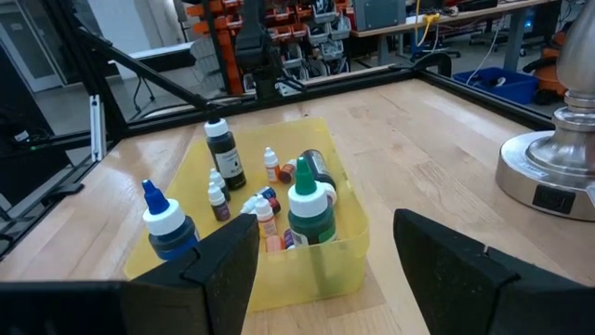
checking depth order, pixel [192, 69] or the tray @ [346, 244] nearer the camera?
The tray @ [346, 244].

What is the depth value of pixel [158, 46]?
Roughly 3911 millimeters.

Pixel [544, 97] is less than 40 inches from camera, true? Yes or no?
No.

